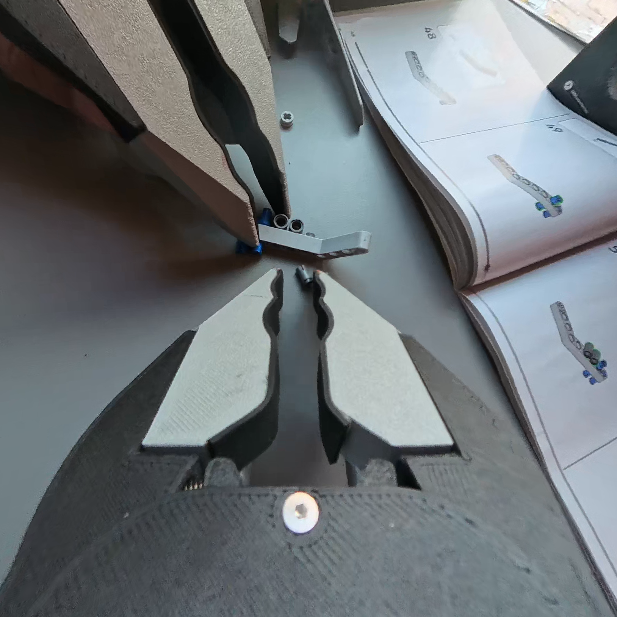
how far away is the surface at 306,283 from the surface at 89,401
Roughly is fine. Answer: 11 centimeters
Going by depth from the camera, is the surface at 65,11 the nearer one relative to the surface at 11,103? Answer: yep
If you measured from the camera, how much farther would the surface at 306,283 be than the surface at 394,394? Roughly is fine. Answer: 8 centimeters
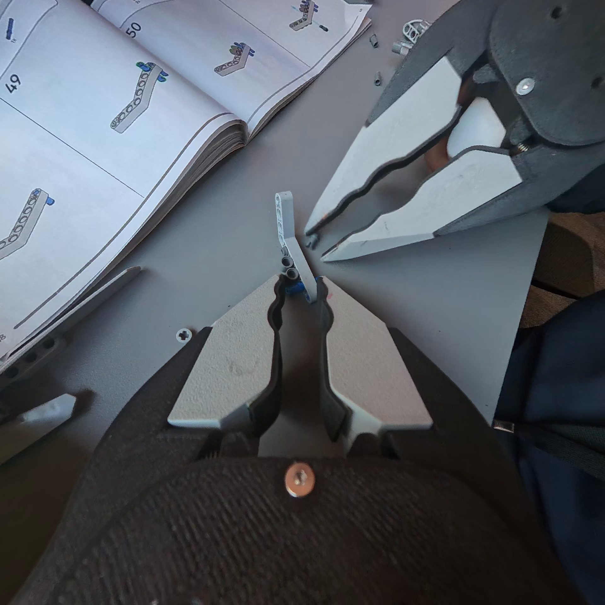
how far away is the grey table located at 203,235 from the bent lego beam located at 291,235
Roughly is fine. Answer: 5 centimeters
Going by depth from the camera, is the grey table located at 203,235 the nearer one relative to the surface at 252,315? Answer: nope
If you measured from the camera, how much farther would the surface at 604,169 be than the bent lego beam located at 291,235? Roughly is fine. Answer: 3 centimeters
